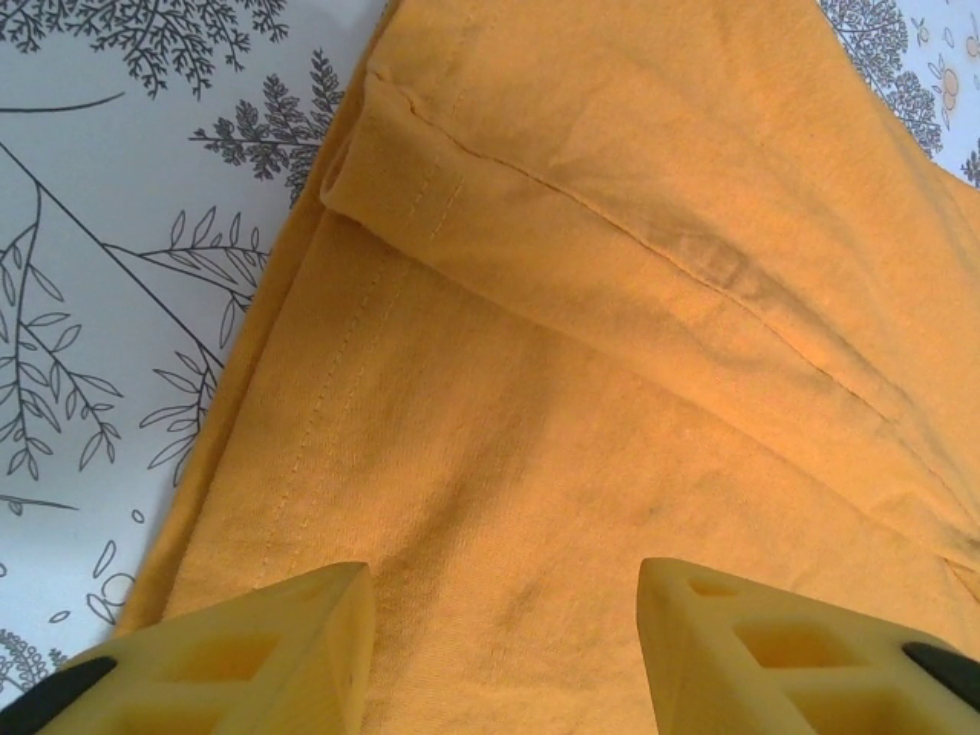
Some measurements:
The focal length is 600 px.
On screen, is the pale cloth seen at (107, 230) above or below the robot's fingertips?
In the photo, the pale cloth seen at (107, 230) is above the robot's fingertips.
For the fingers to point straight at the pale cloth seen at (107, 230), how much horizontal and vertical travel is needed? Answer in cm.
Approximately 7.5 cm to the left and 4.7 cm up.
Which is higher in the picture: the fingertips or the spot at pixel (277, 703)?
In the picture, the fingertips appear higher than the spot at pixel (277, 703).
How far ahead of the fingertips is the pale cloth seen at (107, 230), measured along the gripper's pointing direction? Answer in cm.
Roughly 4.2 cm.
